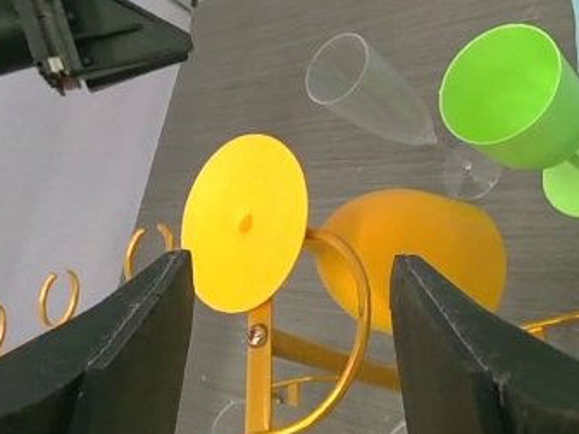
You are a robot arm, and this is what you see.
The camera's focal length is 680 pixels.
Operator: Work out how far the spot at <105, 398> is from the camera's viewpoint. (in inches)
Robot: 3.4 in
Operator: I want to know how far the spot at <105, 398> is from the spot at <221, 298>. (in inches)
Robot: 7.6 in
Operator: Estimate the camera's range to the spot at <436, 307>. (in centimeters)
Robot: 10.9 cm
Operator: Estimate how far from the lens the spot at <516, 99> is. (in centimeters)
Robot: 47.2 cm
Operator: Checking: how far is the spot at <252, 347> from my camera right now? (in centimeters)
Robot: 26.5 cm
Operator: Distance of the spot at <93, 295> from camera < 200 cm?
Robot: Yes
